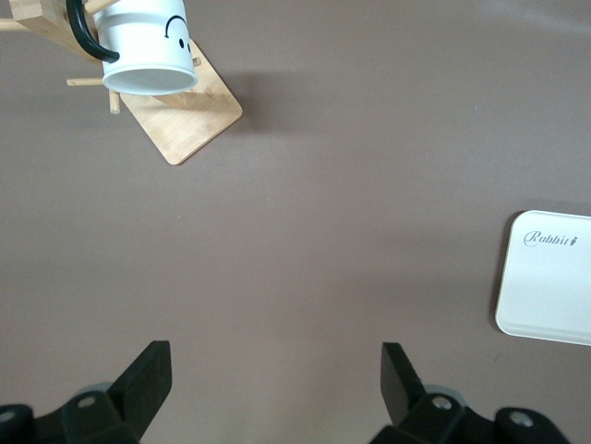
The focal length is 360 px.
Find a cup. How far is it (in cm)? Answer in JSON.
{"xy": [142, 50], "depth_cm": 32.9}
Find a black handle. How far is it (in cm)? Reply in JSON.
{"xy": [85, 39], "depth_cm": 30.9}
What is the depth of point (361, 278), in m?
0.64
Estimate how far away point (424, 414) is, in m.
0.10
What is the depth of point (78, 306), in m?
0.67
